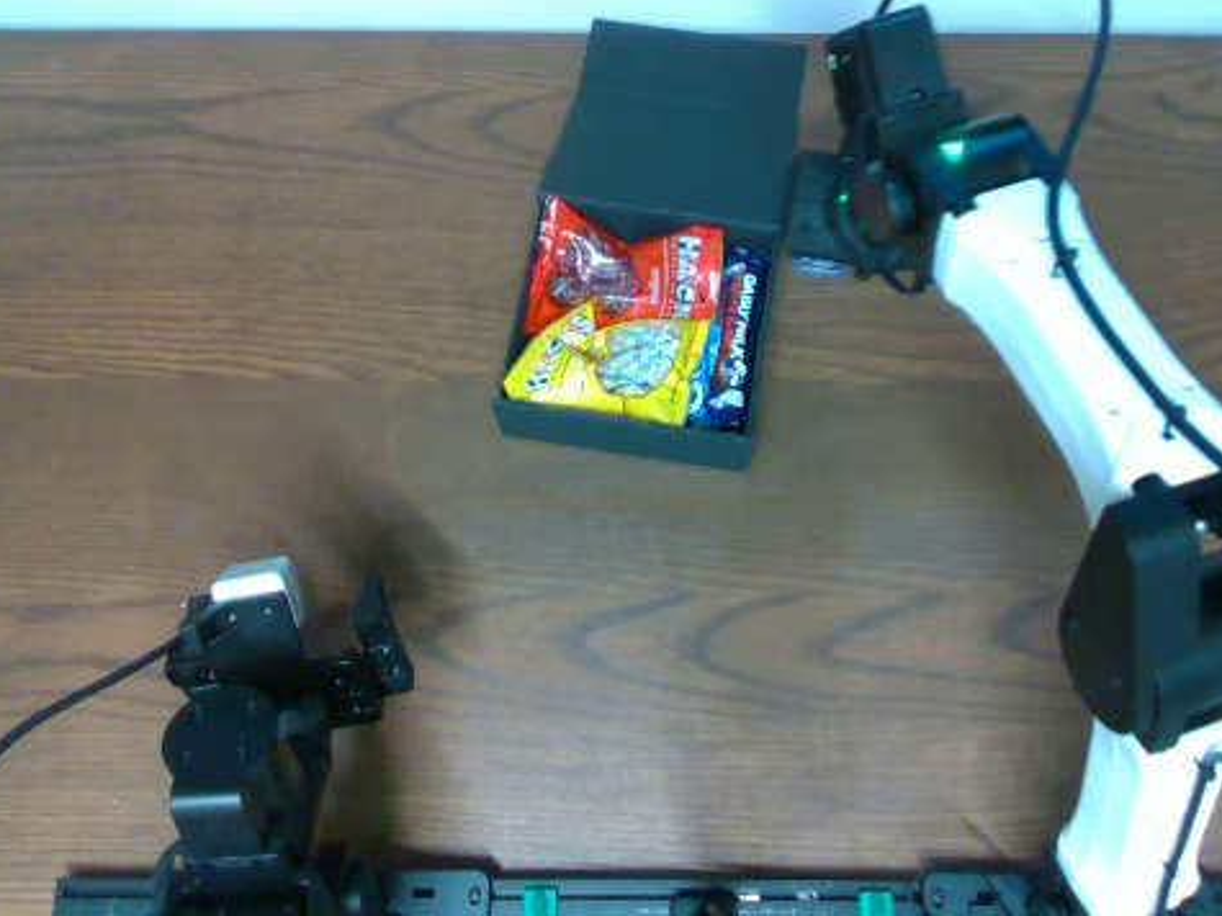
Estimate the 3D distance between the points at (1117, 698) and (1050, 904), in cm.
25.0
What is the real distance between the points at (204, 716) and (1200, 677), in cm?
47.3
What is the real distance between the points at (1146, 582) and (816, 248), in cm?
36.6
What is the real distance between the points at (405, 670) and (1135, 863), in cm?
43.7
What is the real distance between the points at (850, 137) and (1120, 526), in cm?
31.0
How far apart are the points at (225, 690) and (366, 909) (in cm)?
19.6
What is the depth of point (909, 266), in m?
0.776
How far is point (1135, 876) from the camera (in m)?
0.622
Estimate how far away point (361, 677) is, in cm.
70.7
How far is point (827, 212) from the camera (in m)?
0.757
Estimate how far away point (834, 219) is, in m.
0.744
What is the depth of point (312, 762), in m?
0.674
